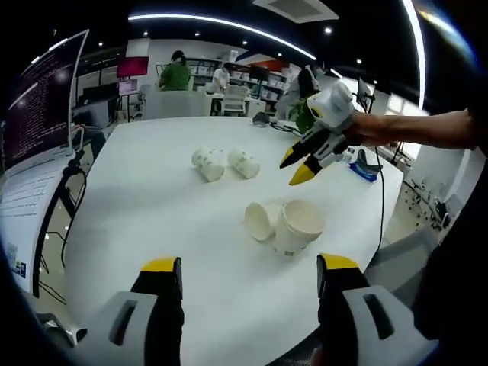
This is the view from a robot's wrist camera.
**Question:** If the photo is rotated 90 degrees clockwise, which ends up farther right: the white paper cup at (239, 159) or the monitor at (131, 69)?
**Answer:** The monitor

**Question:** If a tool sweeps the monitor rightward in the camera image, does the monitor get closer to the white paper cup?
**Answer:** Yes

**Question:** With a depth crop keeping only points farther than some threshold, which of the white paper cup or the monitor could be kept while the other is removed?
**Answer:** The monitor

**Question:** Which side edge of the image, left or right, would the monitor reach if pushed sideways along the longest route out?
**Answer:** Right

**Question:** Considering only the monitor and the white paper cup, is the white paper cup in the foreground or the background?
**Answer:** The foreground

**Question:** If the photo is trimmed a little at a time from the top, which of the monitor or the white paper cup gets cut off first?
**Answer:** The monitor

